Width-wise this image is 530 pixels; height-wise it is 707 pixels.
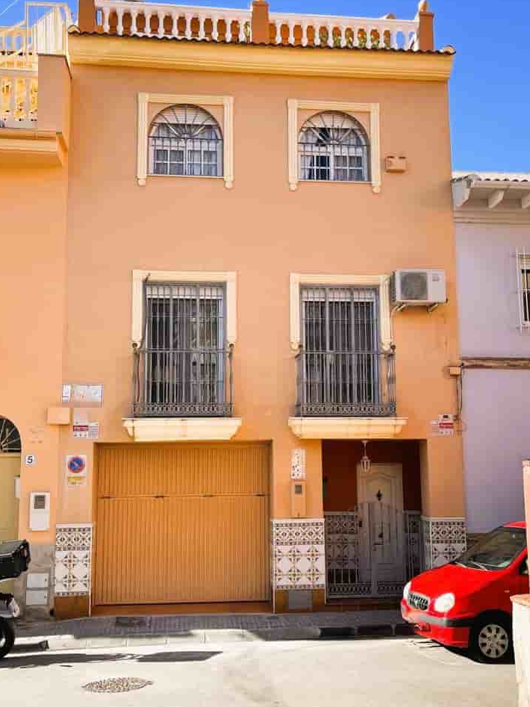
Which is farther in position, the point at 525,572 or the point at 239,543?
the point at 239,543

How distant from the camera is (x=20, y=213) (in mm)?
12377

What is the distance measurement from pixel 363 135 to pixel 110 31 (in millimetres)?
4555

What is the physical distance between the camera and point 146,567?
12.6m

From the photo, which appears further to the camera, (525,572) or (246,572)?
(246,572)

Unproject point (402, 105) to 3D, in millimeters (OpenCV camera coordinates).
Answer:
(2357, -4241, 13363)

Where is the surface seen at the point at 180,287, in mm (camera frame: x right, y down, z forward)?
(-1375, -1066, 12673)

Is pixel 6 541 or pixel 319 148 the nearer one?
pixel 6 541

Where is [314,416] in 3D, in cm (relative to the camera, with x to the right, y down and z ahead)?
(78, 100, 1227)

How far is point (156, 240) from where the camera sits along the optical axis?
12658mm

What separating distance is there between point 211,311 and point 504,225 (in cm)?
524

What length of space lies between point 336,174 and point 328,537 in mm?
6223

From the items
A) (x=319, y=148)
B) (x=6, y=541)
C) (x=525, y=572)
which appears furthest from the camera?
(x=319, y=148)

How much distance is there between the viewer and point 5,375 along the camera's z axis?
12078 millimetres

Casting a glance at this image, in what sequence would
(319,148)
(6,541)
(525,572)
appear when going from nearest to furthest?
(525,572) < (6,541) < (319,148)

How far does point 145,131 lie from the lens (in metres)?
12.8

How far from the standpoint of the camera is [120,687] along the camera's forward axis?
7.96 meters

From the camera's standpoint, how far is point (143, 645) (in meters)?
10.5

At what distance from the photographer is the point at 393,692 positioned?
770 cm

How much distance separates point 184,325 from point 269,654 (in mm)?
5283

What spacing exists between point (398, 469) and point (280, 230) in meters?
4.81

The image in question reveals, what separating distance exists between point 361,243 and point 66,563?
6921 millimetres

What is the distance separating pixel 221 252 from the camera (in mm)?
12744
